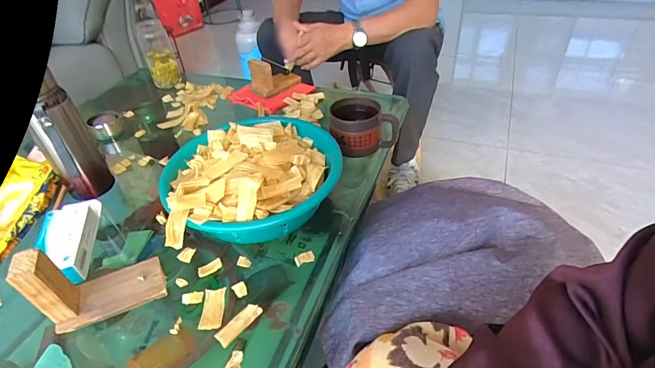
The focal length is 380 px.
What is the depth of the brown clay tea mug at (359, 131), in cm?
72.3
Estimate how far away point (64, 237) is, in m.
0.554
